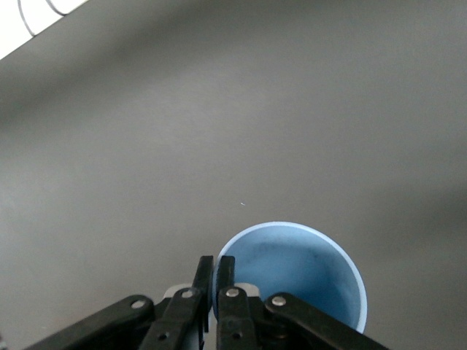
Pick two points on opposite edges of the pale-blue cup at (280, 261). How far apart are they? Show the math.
True size ~ 7.7 cm
Endpoints: (226, 243), (365, 290)
Size in pixels = sqrt((365 - 226)**2 + (290 - 243)**2) = 147 px
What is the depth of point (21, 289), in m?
0.794
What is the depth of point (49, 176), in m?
0.672
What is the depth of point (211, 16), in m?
0.486
